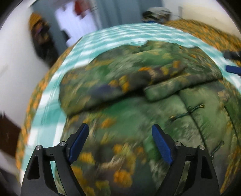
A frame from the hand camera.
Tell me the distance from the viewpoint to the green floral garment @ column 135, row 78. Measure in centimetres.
Around 18.2 cm.
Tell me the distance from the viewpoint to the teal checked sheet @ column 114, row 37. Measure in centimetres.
Around 67.0 cm.
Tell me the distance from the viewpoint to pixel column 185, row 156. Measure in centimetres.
Around 5.0 cm.
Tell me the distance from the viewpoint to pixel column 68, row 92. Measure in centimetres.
Around 21.1 cm.
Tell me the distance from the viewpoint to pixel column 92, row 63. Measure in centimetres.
Around 32.1 cm.
